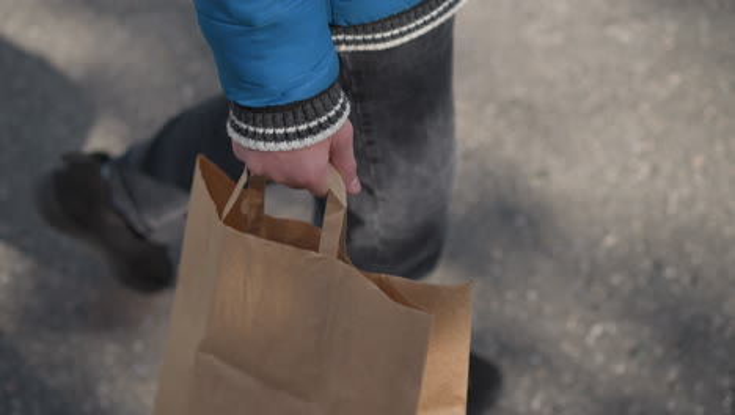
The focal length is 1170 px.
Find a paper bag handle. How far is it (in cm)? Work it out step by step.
Position in the image: (330, 213)
Edge pixels: (230, 195), (346, 220)
Span in the image = √((346 - 230)² + (220 - 195)²) = 119 px
True span ≈ 11.3 cm
Distance = focal length × true span / span in the image = 1170 × 11.3 / 119 = 111.1 cm
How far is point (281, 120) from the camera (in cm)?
108.9
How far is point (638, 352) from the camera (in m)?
1.620
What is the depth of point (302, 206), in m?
1.820
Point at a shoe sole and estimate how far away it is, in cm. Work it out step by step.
Position in the image: (85, 236)
Edge pixels: (33, 190), (157, 291)
Span in the image = √((157 - 33)² + (291 - 190)²) = 160 px
True span ≈ 22.1 cm
Distance = focal length × true span / span in the image = 1170 × 22.1 / 160 = 161.6 cm
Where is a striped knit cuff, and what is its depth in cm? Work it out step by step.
Position in the image: (289, 121)
Edge pixels: (228, 132), (349, 110)
Span in the image = √((349 - 228)² + (132 - 110)²) = 123 px
True span ≈ 11.4 cm
Distance = focal length × true span / span in the image = 1170 × 11.4 / 123 = 108.4 cm
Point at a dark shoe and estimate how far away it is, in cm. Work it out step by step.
Position in the image: (101, 222)
Edge pixels: (54, 170), (162, 288)
Span in the image = √((162 - 54)² + (288 - 170)²) = 160 px
True span ≈ 21.8 cm
Distance = focal length × true span / span in the image = 1170 × 21.8 / 160 = 159.4 cm
